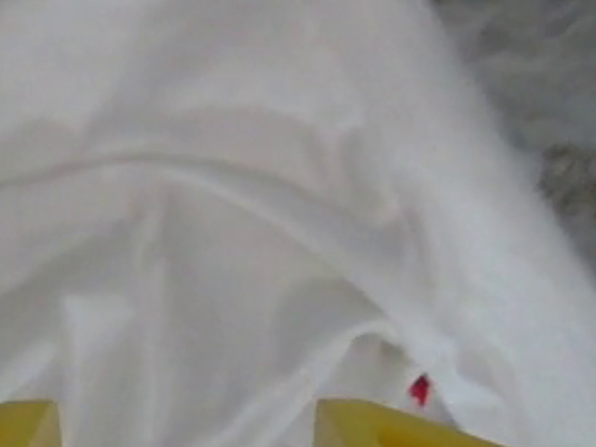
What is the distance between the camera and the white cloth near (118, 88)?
Around 0.26 meters.

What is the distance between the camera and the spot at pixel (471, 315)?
Around 0.29 meters.

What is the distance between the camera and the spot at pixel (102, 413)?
Around 0.23 meters.

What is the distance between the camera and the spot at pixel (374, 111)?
Around 0.27 meters.

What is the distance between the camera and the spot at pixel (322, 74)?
Around 0.27 meters.

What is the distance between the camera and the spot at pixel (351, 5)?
Around 0.27 meters.

